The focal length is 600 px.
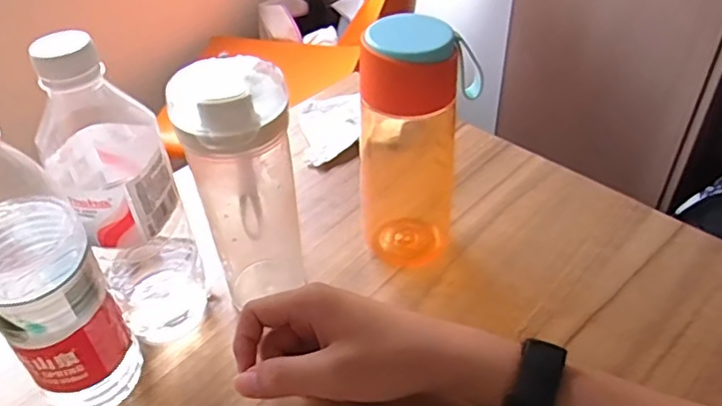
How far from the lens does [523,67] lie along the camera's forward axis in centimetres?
142.2

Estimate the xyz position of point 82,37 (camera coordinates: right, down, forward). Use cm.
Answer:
(-14.6, -8.7, 30.8)

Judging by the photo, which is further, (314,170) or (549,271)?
(314,170)

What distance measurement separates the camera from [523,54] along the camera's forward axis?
1401 mm

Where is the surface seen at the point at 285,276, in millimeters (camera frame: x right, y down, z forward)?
(-60, 58, 471)

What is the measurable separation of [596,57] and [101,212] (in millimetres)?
1182

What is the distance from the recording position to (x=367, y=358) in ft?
1.115

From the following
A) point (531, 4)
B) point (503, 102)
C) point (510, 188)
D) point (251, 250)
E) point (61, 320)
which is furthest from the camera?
point (503, 102)

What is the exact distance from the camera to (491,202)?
1.774ft

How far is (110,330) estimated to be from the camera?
0.370 m

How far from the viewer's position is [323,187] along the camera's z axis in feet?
1.832

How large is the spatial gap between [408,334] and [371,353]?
2.5 centimetres

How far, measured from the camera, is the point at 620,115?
132.8 cm

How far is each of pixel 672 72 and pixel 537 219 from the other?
2.841ft

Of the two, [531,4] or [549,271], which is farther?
[531,4]

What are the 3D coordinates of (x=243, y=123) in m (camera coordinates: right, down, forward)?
(-0.067, -0.045, 0.335)

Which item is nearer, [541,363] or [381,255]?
[541,363]

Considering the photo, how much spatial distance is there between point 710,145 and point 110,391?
58.79 inches

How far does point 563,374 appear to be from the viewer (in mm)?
339

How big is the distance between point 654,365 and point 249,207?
1.012 ft

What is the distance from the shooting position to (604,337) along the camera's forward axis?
0.430 metres

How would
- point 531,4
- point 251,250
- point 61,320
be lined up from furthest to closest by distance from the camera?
point 531,4, point 251,250, point 61,320

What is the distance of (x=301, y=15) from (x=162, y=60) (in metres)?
0.392
